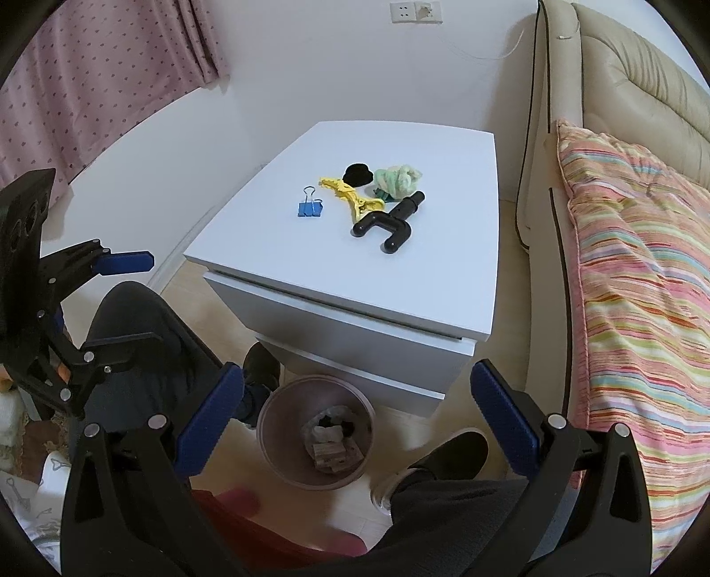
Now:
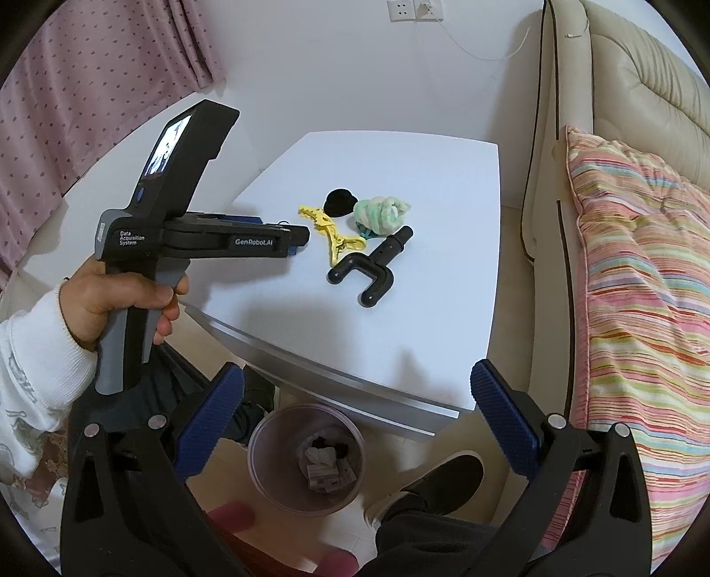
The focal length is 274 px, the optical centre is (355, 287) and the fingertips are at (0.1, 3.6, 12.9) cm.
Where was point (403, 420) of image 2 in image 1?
[416, 380]
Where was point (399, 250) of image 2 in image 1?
[414, 209]
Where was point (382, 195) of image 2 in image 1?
[396, 165]
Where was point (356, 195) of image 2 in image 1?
[371, 170]
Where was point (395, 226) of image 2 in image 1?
[409, 190]
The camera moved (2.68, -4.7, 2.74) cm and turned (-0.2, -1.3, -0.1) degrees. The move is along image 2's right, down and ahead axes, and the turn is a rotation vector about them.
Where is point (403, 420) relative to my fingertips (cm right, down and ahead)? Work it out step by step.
Match in image 1: (416, 380)
Lens distortion: too large to triangulate
Depth by eye ≈ 30.5 cm
Right of the camera ≈ 6.0 cm
Down from the camera ≈ 16.3 cm
From the fingertips = (right, down, depth) - fingertips = (6.0, 16.3, 30.5) - (0.1, 3.6, 12.9) = (5.9, 12.7, 17.6) cm
Between the fingers? no
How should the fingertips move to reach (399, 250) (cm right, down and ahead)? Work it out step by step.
Match in image 1: (414, 209)
Lens distortion: too large to triangulate
Depth by eye ≈ 23.3 cm
Right of the camera = (x - centre x) · depth / focal length = (399 - 355) · 23.3 / 274 = 3.7 cm
Down from the camera = (y - centre y) · depth / focal length = (250 - 287) · 23.3 / 274 = -3.1 cm
From the fingertips = (right, down, depth) - fingertips = (3.7, -3.1, 23.3) - (0.1, 3.6, 12.9) = (3.6, -6.7, 10.4) cm
Between the fingers? no
